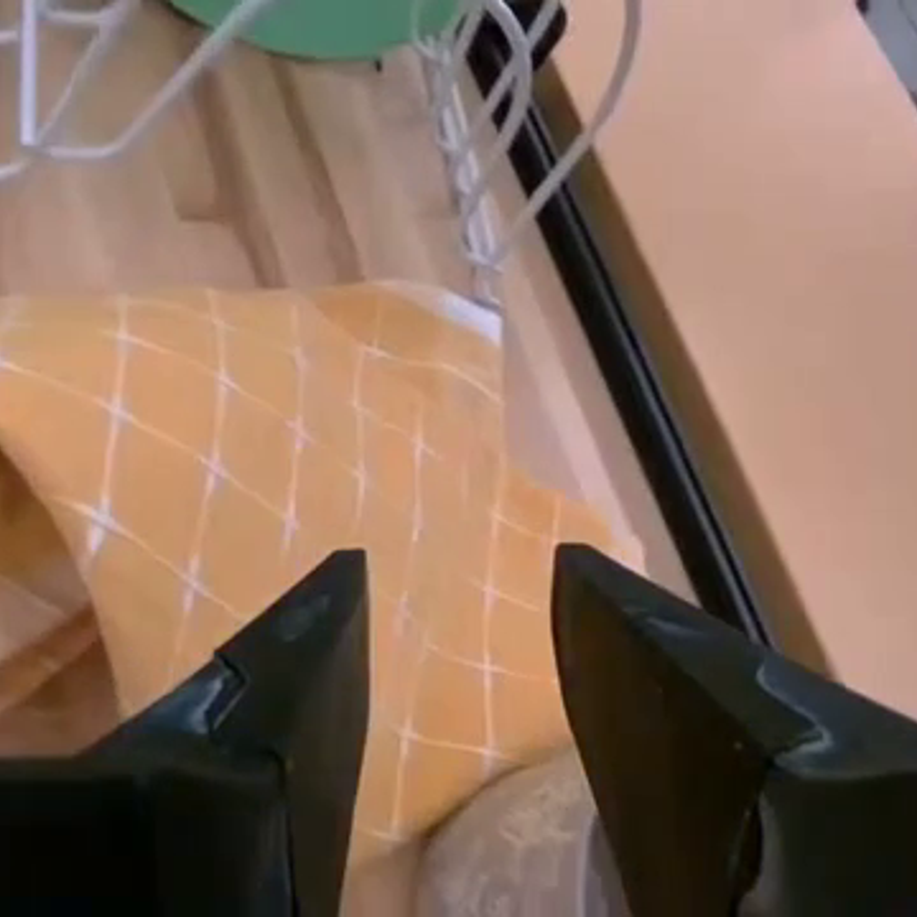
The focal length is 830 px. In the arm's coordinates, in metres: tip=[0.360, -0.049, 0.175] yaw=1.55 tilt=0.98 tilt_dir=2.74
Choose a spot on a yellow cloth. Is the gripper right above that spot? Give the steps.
Yellow cloth: pixel (67, 472)
Where the gripper would land: (108, 782)
Offset right in the image ≈ -0.039 m
Offset up in the image ≈ 0.057 m
Image right, in the arm's axes = (cos(yaw), sin(yaw)) = (cos(1.55), sin(1.55)) = (0.021, 1.000)
Image up, in the arm's axes = (-sin(yaw), cos(yaw)) = (-1.000, 0.021)
Move = offset right × image right + offset up × image up = -0.039 × (0.021, 1.000) + 0.057 × (-1.000, 0.021) = (-0.058, -0.038) m
New position = tip + move = (0.360, -0.049) + (-0.058, -0.038) = (0.302, -0.087) m
Length of the move = √((-0.058)² + (-0.038)²) = 0.069 m
Lined up (within 0.02 m)? 0.069 ≥ 0.02, so no
